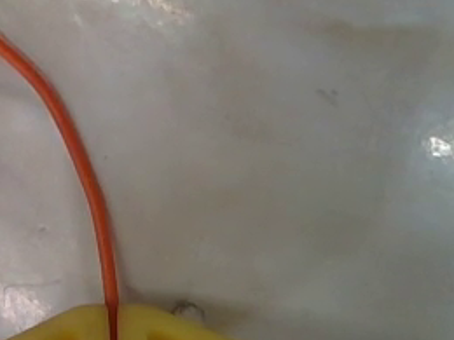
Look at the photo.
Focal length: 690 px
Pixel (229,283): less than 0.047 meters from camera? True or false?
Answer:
False
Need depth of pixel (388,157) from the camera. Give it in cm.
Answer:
~9.0 centimeters
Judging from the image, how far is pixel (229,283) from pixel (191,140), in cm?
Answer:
~2.0 centimeters
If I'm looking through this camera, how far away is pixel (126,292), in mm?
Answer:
~96 millimeters
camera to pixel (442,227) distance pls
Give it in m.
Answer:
~0.091 meters
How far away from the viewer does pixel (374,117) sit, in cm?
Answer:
~8.9 centimeters
